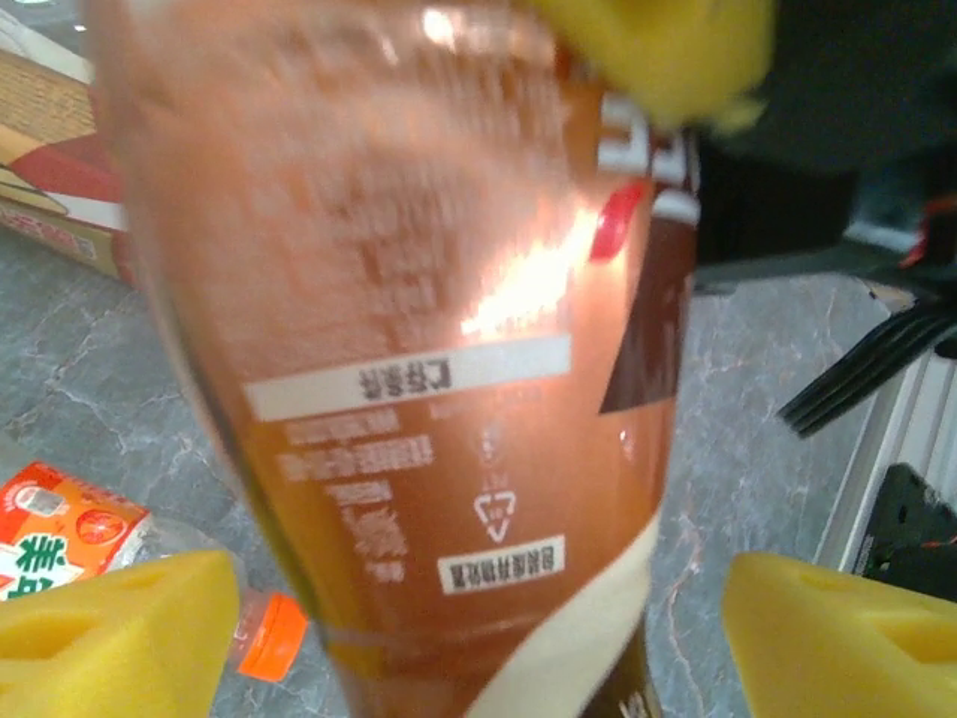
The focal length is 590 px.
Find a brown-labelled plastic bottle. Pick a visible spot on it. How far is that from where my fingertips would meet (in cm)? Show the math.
Where the fingertips would meet: at (478, 578), depth ≈ 9.4 cm
Brown-labelled plastic bottle: at (434, 344), depth ≈ 4.6 cm
Ahead = object depth − fingertip depth = 4.6 − 9.4 = -4.8 cm
Right of the fingertips ≈ -0.4 cm
Down from the fingertips ≈ -3.6 cm
Total distance = √(ahead² + right² + down²) = √((-4.8)² + (-0.4)² + (-3.6)²) = 6.0 cm
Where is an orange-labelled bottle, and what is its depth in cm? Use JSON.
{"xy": [62, 546], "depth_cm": 18.6}
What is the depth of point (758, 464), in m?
0.396
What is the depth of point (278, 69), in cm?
4.2
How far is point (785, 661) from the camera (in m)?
0.077
